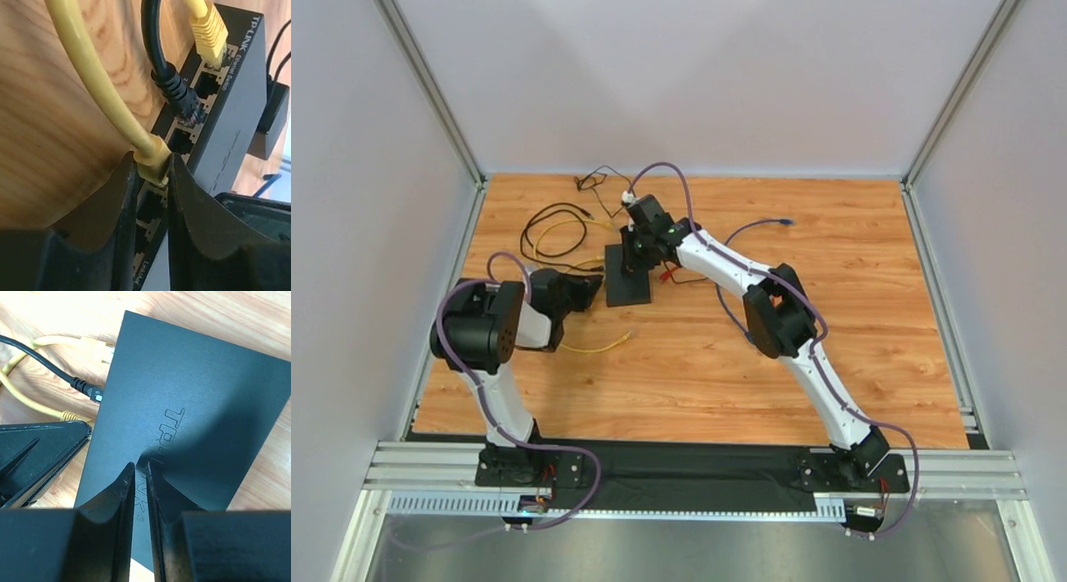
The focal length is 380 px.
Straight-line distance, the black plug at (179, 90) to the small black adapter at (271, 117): 0.166 m.
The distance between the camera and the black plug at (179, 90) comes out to 0.143 m.
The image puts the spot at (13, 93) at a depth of 0.089 m.
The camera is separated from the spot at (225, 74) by 0.162 m.
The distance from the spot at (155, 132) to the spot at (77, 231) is 0.088 m.
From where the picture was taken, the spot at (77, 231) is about 0.079 m away.
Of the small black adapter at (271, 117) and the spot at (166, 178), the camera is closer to the spot at (166, 178).
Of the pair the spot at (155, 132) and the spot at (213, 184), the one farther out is the spot at (213, 184).
